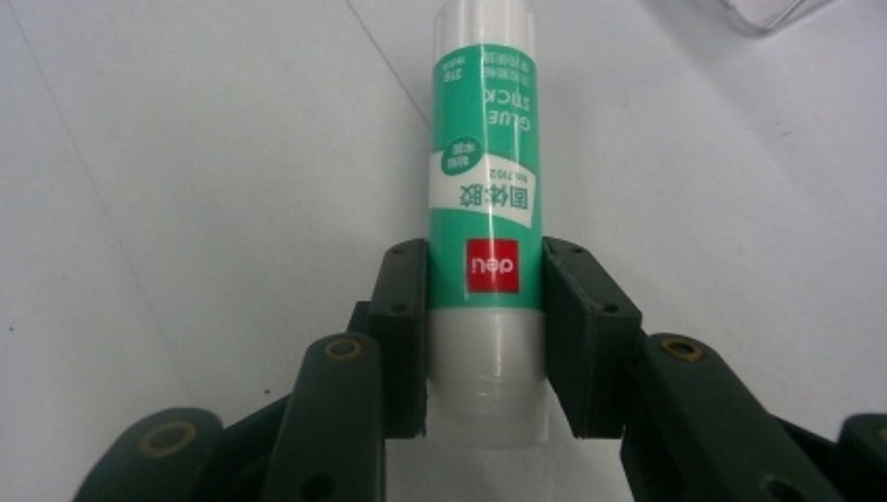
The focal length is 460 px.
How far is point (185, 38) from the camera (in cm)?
13.9
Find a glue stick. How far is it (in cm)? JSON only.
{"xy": [488, 413], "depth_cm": 7.7}
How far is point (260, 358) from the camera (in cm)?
12.0
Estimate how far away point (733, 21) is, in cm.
13.7
